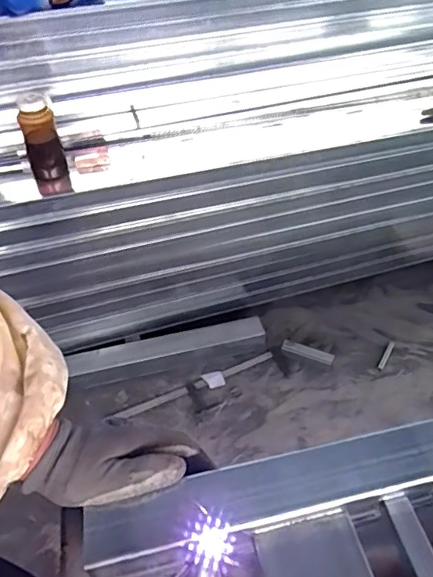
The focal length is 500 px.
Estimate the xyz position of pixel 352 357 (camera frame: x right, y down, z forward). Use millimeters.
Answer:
(457, 230, 1686)

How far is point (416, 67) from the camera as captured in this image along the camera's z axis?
5.524ft

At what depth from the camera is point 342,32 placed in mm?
1697

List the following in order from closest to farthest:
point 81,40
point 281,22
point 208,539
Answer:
point 208,539 → point 81,40 → point 281,22

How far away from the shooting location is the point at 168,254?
1497mm

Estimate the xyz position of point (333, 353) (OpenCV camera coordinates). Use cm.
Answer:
(39.2, 21.5, 167.8)

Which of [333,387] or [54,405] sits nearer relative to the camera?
[54,405]

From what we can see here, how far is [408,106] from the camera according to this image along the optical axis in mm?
1649

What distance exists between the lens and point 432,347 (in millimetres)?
1715

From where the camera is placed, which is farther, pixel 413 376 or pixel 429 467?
pixel 413 376

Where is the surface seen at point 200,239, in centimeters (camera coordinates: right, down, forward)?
(-4.9, -14.6, 150.3)

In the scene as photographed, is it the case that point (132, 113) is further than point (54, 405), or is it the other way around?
point (132, 113)

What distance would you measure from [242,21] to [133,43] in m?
0.359

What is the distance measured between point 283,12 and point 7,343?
1.558 meters

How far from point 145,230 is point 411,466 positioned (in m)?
1.106

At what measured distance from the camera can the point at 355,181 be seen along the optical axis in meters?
1.514

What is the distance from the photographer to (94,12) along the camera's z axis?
4.706ft

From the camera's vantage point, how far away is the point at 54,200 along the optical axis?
4.265 feet

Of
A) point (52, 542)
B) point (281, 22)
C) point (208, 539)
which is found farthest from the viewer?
point (281, 22)

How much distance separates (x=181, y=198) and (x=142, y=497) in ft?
3.421

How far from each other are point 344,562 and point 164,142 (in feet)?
4.241

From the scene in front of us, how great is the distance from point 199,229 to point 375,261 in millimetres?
726

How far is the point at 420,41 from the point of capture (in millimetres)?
1769
